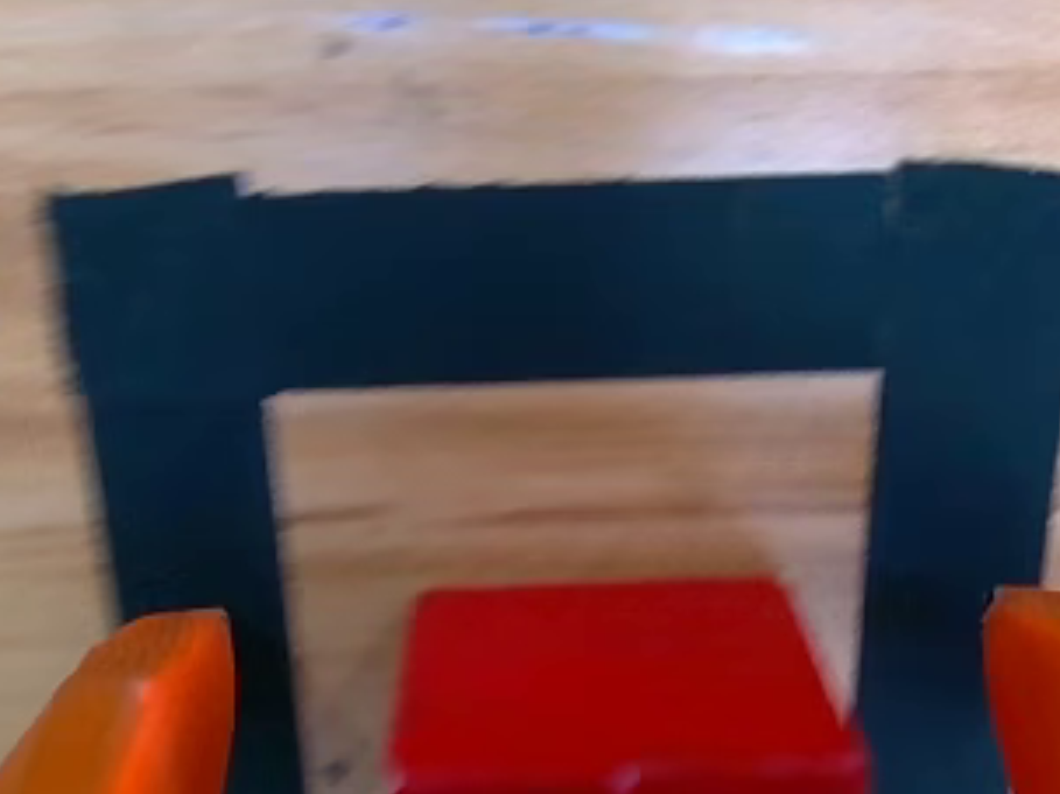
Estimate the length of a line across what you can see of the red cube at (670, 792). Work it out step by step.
True size ≈ 3.9 cm
Edge pixels: (393, 792), (862, 792)
Size in the image = 862 - 393 = 469 px
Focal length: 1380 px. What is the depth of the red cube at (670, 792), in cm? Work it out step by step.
Distance from the camera = focal length · true size / size in the image = 1380 · 3.9 / 469 = 11.5 cm
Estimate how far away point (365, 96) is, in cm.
13.0
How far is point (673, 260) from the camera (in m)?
0.136
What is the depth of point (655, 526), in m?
0.147
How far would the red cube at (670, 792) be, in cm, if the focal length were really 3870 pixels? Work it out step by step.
Distance from the camera = focal length · true size / size in the image = 3870 · 3.9 / 469 = 32.2 cm
